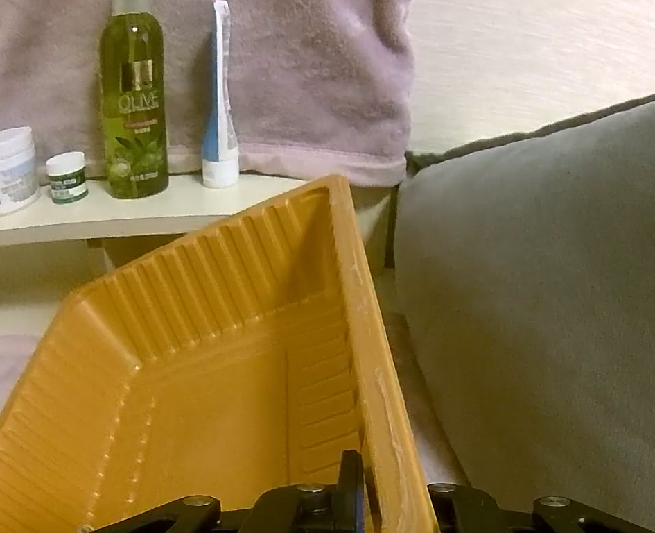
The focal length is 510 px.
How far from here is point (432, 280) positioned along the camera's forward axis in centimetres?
31.6

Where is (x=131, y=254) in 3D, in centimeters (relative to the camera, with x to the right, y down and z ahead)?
(-14.2, -1.1, 36.3)

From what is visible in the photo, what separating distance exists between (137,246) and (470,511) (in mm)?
326

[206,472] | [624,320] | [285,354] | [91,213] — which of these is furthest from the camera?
[91,213]

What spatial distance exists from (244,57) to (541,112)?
0.888 ft

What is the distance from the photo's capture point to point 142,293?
0.301 metres

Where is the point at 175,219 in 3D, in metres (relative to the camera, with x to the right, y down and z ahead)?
(-0.103, -0.033, 0.344)

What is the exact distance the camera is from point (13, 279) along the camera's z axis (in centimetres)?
44.3

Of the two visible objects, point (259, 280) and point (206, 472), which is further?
point (259, 280)

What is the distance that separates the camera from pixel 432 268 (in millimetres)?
318

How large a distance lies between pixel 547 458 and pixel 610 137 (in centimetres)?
15.4

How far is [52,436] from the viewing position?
8.84 inches

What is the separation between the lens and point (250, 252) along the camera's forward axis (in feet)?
1.025

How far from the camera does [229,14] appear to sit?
1.154ft

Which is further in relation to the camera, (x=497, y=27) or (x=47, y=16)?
(x=497, y=27)

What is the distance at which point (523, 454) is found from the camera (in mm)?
224

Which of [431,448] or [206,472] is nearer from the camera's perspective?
[206,472]

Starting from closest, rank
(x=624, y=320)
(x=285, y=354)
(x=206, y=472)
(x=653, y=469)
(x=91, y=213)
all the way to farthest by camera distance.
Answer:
(x=653, y=469)
(x=624, y=320)
(x=206, y=472)
(x=285, y=354)
(x=91, y=213)

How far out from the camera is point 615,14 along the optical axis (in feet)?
1.317

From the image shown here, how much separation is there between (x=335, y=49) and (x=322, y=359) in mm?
237

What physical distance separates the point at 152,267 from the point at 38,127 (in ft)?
0.636

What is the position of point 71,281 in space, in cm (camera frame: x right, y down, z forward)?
(-23.9, 0.8, 44.9)

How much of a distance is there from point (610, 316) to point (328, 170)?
0.846ft
